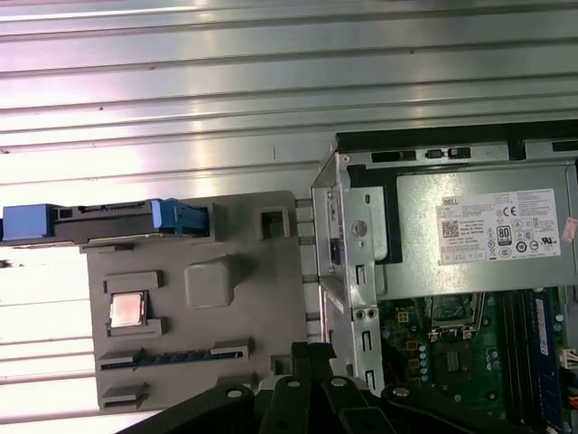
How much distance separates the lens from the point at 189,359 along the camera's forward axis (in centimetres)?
35.1

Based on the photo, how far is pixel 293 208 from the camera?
373mm

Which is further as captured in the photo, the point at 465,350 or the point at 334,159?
the point at 465,350

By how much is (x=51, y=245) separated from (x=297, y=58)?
11.74 inches

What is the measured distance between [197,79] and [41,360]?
0.34 meters

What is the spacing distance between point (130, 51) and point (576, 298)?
0.54 meters

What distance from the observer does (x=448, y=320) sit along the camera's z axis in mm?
360

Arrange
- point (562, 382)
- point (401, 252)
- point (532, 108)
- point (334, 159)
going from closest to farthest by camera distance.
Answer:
point (401, 252) → point (334, 159) → point (562, 382) → point (532, 108)

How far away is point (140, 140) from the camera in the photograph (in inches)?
15.01

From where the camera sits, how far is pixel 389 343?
1.170 ft

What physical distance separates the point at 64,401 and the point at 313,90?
0.42m

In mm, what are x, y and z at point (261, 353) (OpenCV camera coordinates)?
(-26, 135, 365)

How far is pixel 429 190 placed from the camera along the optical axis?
8.74 inches

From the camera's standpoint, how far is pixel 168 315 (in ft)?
1.19

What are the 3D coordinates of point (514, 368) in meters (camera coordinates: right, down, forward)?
(0.229, 0.148, 0.356)

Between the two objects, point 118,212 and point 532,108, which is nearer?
point 118,212

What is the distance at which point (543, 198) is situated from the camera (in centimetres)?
22.4
